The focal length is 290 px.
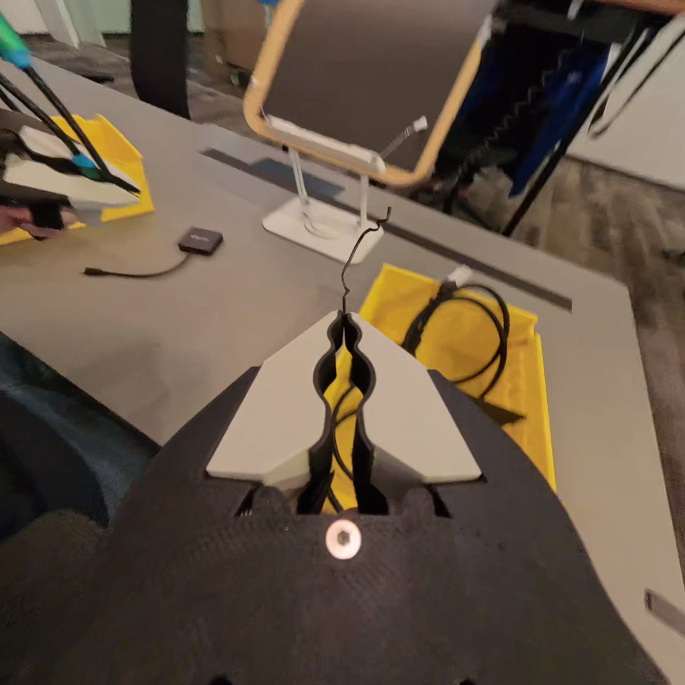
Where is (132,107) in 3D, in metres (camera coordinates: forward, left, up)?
(0.896, 0.654, 0.733)

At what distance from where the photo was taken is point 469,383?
412mm

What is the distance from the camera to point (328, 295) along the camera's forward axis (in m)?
0.493

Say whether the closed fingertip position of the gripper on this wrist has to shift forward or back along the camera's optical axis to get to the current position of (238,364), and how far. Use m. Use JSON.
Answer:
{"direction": "forward", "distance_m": 0.235}

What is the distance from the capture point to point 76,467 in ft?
1.020

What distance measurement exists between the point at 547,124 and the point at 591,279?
1411 millimetres

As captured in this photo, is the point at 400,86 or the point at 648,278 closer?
the point at 400,86

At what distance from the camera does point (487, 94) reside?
5.159 feet

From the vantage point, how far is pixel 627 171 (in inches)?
130.28

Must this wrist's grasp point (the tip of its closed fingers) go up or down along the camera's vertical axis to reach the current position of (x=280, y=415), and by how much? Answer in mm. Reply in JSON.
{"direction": "down", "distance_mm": 35}

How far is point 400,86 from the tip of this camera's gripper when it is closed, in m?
0.476

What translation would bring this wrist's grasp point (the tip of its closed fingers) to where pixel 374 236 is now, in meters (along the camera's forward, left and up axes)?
(0.467, -0.068, 0.215)

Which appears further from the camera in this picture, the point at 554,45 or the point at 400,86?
the point at 554,45

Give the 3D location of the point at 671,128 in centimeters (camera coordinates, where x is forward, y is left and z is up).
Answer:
(295.6, -338.9, 219.6)

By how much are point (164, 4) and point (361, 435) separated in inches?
64.78

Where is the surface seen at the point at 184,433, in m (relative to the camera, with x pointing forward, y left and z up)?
(0.072, 0.040, -0.023)

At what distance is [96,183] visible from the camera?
27.6 cm

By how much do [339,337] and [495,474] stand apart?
7.8cm

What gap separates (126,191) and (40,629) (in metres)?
0.352

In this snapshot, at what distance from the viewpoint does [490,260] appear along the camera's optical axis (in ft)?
2.064

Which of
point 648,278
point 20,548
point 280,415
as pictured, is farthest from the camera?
point 648,278

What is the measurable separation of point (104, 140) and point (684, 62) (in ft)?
15.537

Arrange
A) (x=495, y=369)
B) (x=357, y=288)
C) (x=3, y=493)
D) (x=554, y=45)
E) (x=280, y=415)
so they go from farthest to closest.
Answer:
(x=554, y=45) → (x=357, y=288) → (x=495, y=369) → (x=3, y=493) → (x=280, y=415)

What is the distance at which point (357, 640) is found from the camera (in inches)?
1.55

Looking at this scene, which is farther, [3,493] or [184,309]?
[184,309]

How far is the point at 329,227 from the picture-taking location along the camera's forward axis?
60.5 centimetres

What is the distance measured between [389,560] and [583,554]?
36 mm
